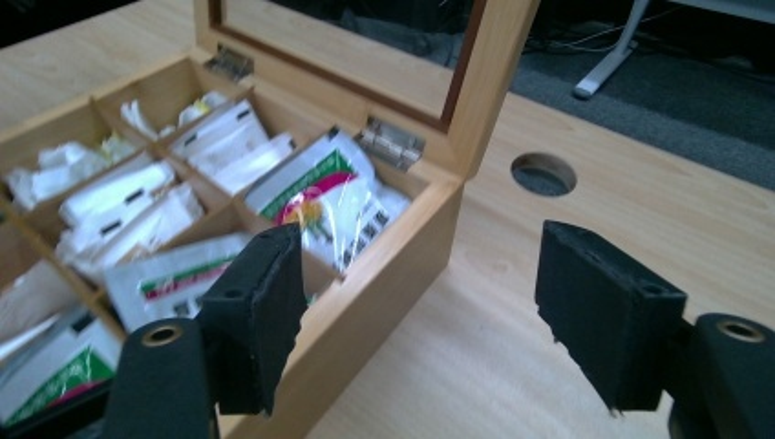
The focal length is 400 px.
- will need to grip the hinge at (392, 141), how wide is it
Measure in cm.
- The hinge at (392, 141): about 1.9 cm.
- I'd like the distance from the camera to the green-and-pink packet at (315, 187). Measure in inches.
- That's 8.3 in.
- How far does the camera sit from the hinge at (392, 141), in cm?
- It's roughly 21.6 cm from the lens.
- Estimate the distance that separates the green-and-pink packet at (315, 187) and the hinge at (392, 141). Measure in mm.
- Roughly 48 mm.
